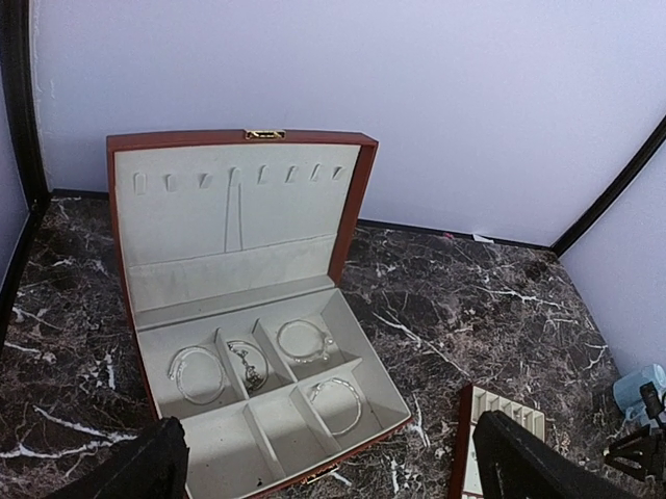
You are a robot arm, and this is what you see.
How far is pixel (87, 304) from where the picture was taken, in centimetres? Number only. 33.7
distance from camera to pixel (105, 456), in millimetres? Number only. 248
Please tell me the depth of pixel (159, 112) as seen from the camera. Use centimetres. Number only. 39.9
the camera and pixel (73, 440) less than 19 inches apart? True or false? true
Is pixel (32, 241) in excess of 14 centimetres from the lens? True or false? true
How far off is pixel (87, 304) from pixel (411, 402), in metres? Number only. 0.399
